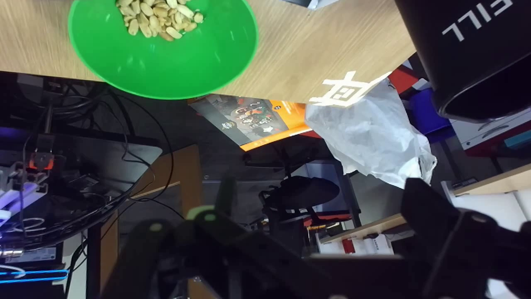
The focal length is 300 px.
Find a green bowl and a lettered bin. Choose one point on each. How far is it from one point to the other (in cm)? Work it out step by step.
Green bowl: at (161, 58), depth ≈ 32.4 cm
Lettered bin: at (473, 25), depth ≈ 23.9 cm
Offset in the image plane ≈ 27.3 cm
Depth offset = 32.4 - 23.9 = 8.5 cm
Total distance = sqrt(offset in the image plane^2 + depth offset^2) = sqrt(27.3^2 + 8.5^2) = 28.6 cm
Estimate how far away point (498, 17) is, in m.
0.227
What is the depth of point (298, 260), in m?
0.085
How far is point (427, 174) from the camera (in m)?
0.749
